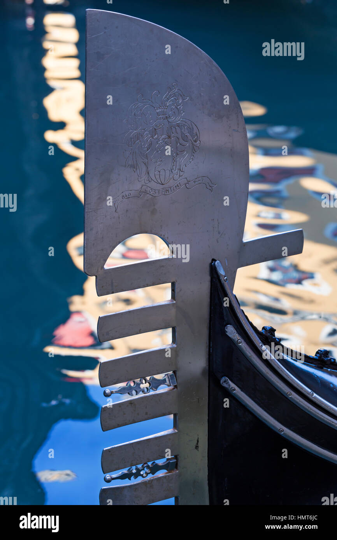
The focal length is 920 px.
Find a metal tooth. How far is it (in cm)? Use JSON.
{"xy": [136, 276], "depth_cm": 147.7}
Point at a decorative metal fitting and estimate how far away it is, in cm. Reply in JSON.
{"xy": [143, 385], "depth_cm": 154.0}
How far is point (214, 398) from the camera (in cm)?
158.3
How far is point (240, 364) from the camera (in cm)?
156.3
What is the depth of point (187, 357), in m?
1.55
